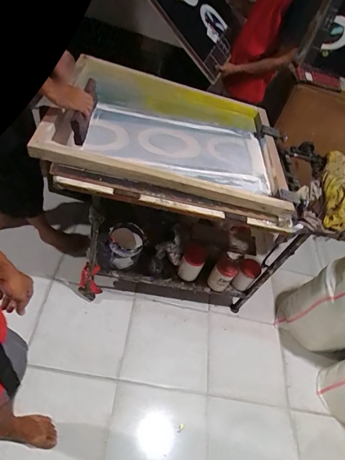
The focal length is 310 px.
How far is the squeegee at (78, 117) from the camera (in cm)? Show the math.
Opposite edges: (94, 80), (74, 143)
Real size ≈ 22.9 cm
Apparent size = √((94 − 74)² + (143 − 80)²) = 66 px
Distance = focal length × real size ÷ apparent size = 310 × 22.9 ÷ 66 = 107.6 cm
